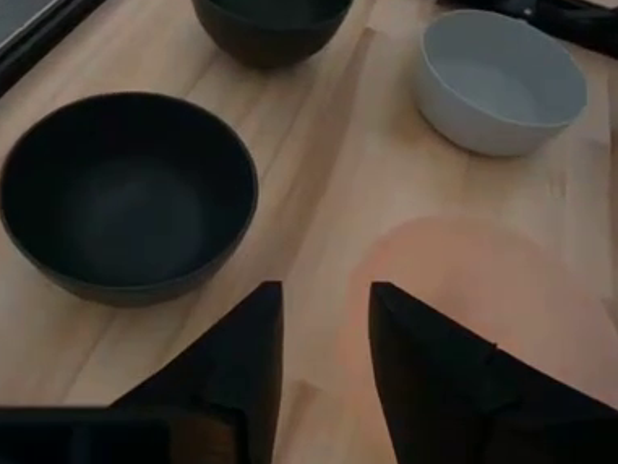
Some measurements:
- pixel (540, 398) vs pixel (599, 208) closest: Pixel (540, 398).
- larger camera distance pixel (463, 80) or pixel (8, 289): Pixel (463, 80).
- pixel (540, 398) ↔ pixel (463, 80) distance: 54.0 centimeters.
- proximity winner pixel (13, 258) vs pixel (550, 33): Pixel (13, 258).
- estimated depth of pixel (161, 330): 33.7 centimeters.
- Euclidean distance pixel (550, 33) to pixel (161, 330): 58.8 centimeters.
